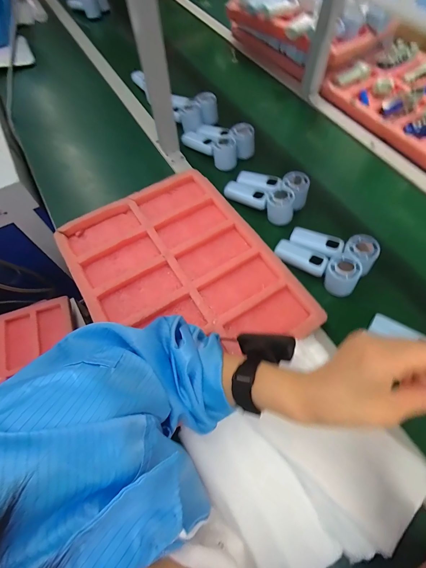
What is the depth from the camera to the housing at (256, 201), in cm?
57.8
